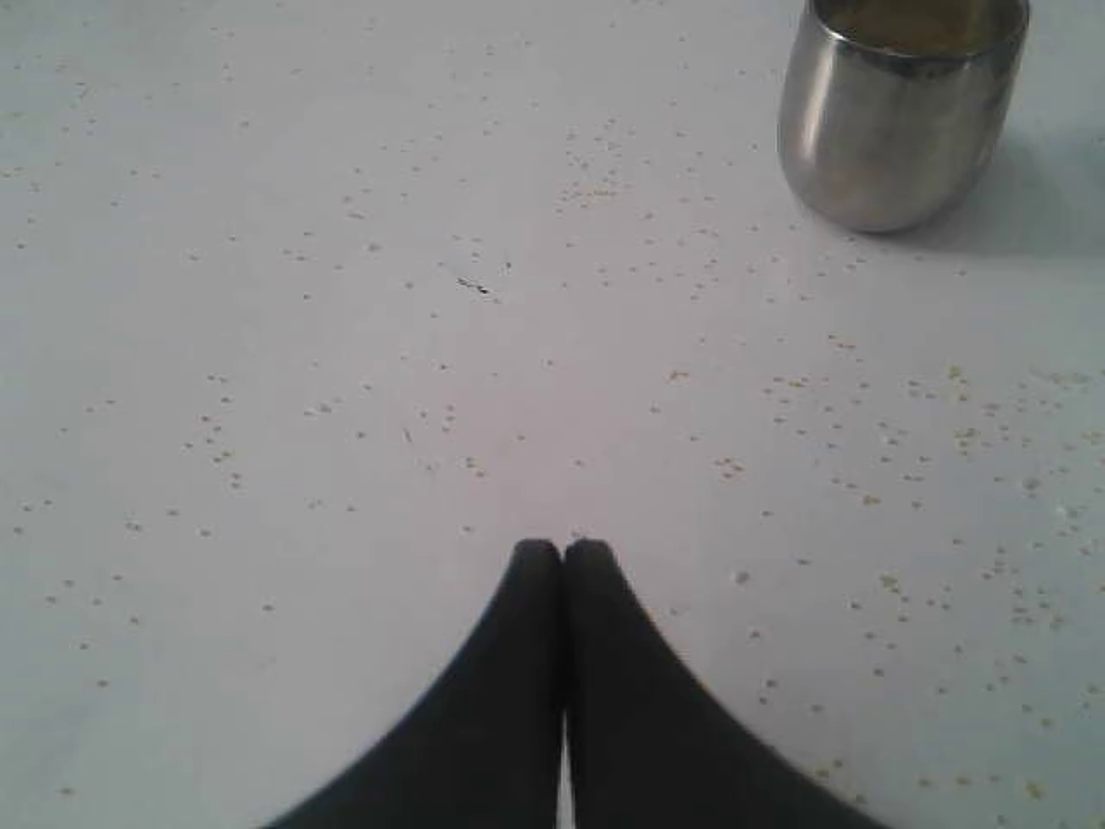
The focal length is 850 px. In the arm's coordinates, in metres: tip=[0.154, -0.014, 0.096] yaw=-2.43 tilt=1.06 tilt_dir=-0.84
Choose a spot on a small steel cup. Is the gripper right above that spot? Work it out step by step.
Small steel cup: at (900, 85)
Where the gripper would land: (575, 809)
Gap right in the image ≈ 0.105 m
Gap up in the image ≈ 0.188 m
Image right, in the arm's axes = (cos(yaw), sin(yaw)) = (cos(-2.43), sin(-2.43)) = (-0.757, -0.653)
Image up, in the arm's axes = (-sin(yaw), cos(yaw)) = (0.653, -0.757)
Move = gap right · image right + gap up · image up = 0.105 · (-0.757, -0.653) + 0.188 · (0.653, -0.757) = (0.043, -0.211) m
Target = tip + move = (0.154, -0.014) + (0.043, -0.211) = (0.197, -0.225) m
Length of the move = √(0.043² + (-0.211)²) = 0.215 m
Lined up (within 0.02 m)? 0.215 ≥ 0.02, so no
